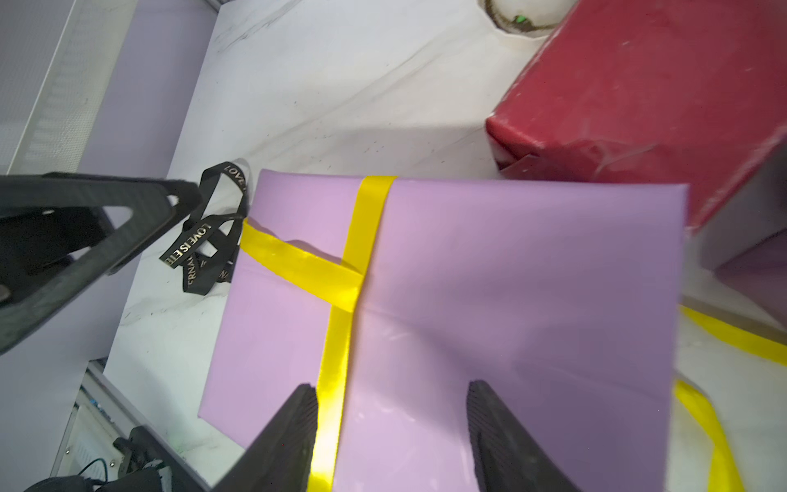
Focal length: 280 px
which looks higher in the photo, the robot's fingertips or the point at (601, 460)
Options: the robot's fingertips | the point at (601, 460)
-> the robot's fingertips
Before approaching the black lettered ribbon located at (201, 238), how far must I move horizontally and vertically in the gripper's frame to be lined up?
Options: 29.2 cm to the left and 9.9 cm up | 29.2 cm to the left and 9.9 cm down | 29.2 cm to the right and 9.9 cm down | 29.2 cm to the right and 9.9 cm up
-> 29.2 cm to the left and 9.9 cm down
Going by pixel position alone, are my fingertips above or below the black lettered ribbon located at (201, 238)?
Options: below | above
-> below
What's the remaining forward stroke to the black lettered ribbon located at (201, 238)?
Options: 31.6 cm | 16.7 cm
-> 31.6 cm
